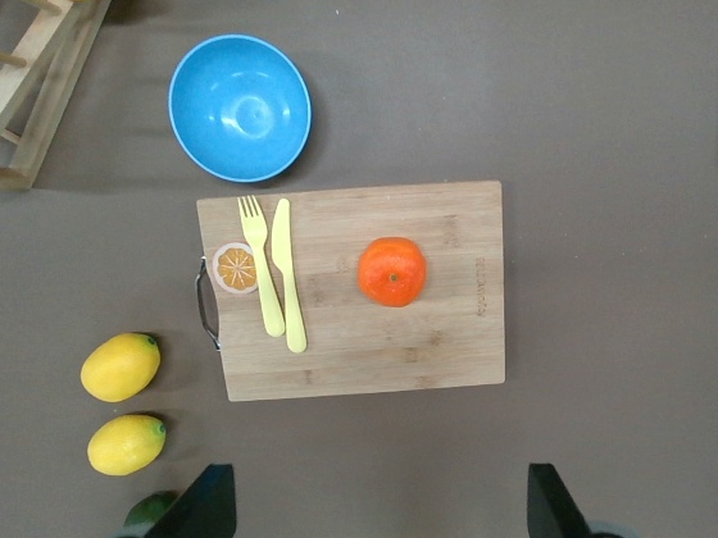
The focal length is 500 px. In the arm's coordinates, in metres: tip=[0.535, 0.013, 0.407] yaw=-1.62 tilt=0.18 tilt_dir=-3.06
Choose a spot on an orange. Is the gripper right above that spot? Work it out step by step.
Orange: pixel (391, 263)
Going straight down, the gripper lands at: (395, 258)
Offset right in the image ≈ -0.004 m
Offset up in the image ≈ -0.004 m
Image right, in the arm's axes = (cos(yaw), sin(yaw)) = (cos(-1.62), sin(-1.62)) = (-0.049, -0.999)
Image up, in the arm's axes = (-sin(yaw), cos(yaw)) = (0.999, -0.049)
Move = offset right × image right + offset up × image up = -0.004 × (-0.049, -0.999) + (-0.004) × (0.999, -0.049) = (-0.004, 0.004) m
Target = tip + move = (0.535, 0.013) + (-0.004, 0.004) = (0.531, 0.017) m
Length of the move = √((-0.004)² + 0.004²) = 0.006 m
Lined up (within 0.02 m)? 0.006 < 0.02, so yes
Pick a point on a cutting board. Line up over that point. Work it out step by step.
Cutting board: pixel (440, 342)
Going straight down, the gripper lands at: (395, 258)
Offset right in the image ≈ 0.049 m
Offset up in the image ≈ -0.113 m
Image right, in the arm's axes = (cos(yaw), sin(yaw)) = (cos(-1.62), sin(-1.62)) = (-0.049, -0.999)
Image up, in the arm's axes = (-sin(yaw), cos(yaw)) = (0.999, -0.049)
Move = offset right × image right + offset up × image up = 0.049 × (-0.049, -0.999) + (-0.113) × (0.999, -0.049) = (-0.115, -0.043) m
Target = tip + move = (0.535, 0.013) + (-0.115, -0.043) = (0.420, -0.030) m
Length of the move = √((-0.115)² + (-0.043)²) = 0.123 m
Already lined up (within 0.02 m)? 0.123 ≥ 0.02, so no
